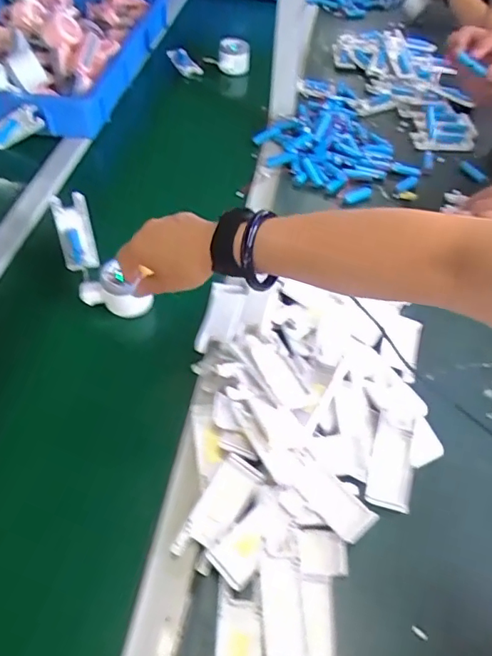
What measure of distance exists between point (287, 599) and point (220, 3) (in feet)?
4.988

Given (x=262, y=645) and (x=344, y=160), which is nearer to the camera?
(x=262, y=645)

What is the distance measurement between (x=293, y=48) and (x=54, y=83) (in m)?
0.436

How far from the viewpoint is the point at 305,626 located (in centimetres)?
44.9

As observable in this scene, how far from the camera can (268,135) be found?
0.913 m

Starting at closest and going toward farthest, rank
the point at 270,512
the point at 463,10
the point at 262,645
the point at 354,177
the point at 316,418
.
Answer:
1. the point at 262,645
2. the point at 270,512
3. the point at 316,418
4. the point at 354,177
5. the point at 463,10

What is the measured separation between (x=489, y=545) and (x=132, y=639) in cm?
34.4

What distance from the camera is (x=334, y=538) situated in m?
0.497

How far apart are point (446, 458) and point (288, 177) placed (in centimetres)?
50.0

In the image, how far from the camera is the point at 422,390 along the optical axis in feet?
2.010

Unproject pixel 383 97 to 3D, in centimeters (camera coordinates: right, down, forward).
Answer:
(27.2, -45.6, 103.4)

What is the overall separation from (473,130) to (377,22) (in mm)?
475

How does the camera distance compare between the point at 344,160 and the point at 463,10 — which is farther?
the point at 463,10

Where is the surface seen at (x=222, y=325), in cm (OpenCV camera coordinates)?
(-2.9, -0.3, 63.3)

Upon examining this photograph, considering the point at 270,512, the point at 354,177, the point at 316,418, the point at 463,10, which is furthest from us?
the point at 463,10

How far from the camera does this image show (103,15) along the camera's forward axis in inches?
42.77

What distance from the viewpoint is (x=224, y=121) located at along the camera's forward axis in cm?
91.1

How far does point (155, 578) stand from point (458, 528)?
0.297 meters

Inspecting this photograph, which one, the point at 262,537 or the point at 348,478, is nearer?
the point at 262,537

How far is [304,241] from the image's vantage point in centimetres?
41.3

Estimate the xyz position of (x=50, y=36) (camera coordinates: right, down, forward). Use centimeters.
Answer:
(-35.3, -52.8, 94.5)

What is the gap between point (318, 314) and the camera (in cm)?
64.4

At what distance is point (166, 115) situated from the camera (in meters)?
0.907
